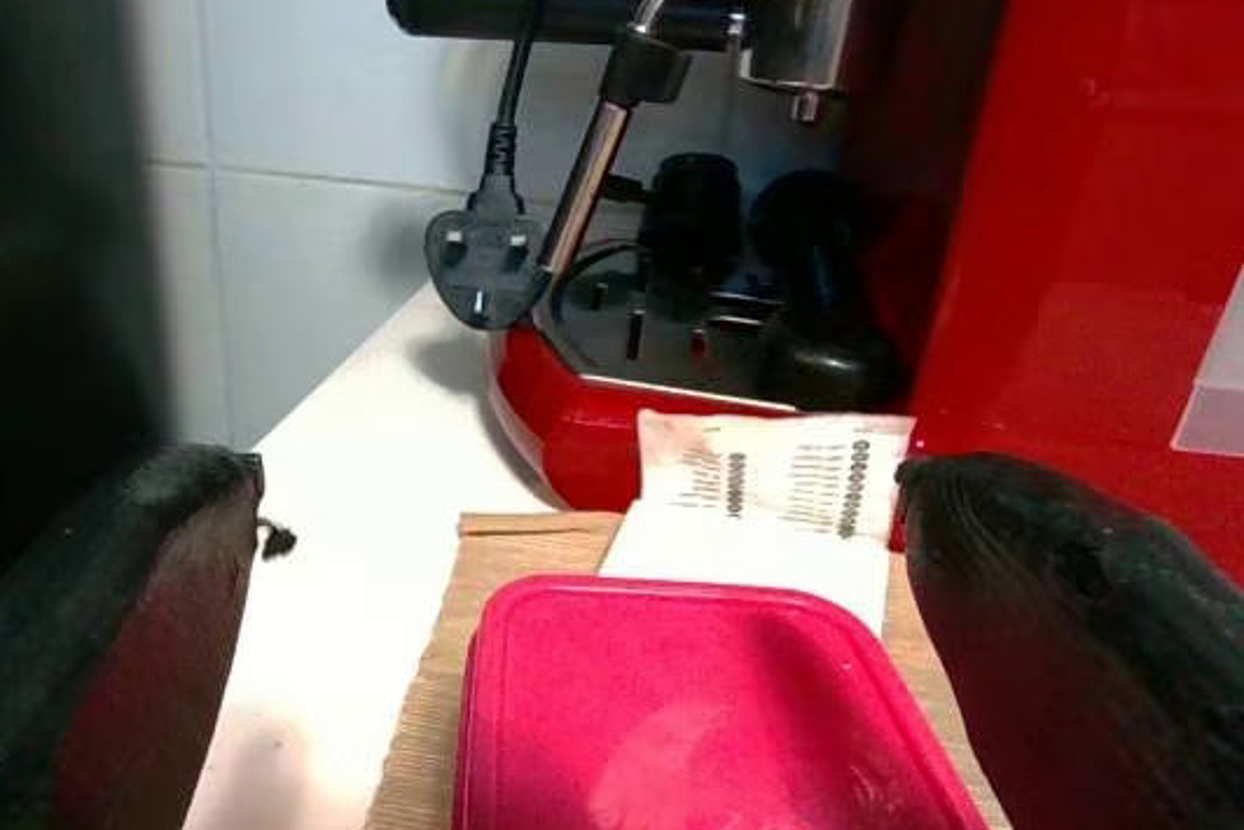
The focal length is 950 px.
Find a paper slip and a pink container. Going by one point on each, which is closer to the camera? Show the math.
Paper slip: pixel (751, 501), depth ≈ 24.4 cm
Pink container: pixel (705, 768), depth ≈ 11.5 cm
Depths: 11.5 < 24.4
Closer to the camera: pink container
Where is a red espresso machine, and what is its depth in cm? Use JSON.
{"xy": [1046, 104], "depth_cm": 21.6}
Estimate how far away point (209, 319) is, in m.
0.520
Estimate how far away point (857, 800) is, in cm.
11.0
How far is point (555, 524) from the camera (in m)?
0.274
